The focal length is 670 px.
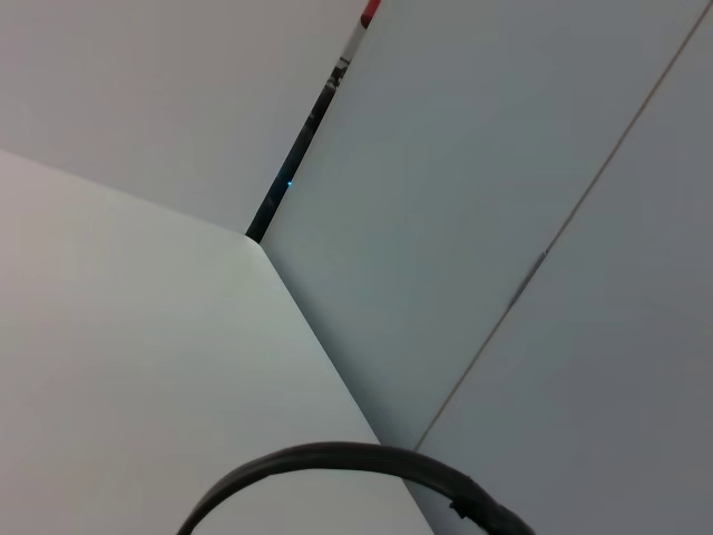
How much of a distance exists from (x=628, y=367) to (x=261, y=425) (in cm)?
24.9

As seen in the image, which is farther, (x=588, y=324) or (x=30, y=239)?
(x=30, y=239)

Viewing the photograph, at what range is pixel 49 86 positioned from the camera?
655mm

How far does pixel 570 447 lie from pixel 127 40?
544 mm

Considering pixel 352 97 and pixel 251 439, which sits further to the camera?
pixel 352 97

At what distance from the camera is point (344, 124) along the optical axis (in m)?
0.758

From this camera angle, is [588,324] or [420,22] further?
[420,22]

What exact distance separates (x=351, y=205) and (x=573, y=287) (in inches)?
11.81

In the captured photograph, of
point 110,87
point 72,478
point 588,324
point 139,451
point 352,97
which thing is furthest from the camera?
point 352,97

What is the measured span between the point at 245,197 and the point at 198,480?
0.453 m

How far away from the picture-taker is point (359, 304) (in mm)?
654

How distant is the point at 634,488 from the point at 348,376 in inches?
11.77

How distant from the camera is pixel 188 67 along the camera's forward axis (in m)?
0.697

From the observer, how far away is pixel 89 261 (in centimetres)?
56.1

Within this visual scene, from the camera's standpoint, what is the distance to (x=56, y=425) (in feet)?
1.231

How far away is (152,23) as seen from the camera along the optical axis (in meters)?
0.663

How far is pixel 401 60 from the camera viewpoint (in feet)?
2.282

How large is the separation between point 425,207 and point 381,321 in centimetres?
11.2

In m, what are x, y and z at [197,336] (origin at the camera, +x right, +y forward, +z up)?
(-0.134, 0.545, -0.054)

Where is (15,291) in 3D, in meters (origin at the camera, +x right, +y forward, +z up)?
(-0.239, 0.466, -0.015)

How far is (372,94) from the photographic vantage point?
2.385 feet

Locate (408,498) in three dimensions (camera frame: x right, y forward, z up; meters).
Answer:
(0.033, 0.501, -0.170)

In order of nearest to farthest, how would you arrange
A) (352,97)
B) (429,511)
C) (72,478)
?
1. (72,478)
2. (429,511)
3. (352,97)
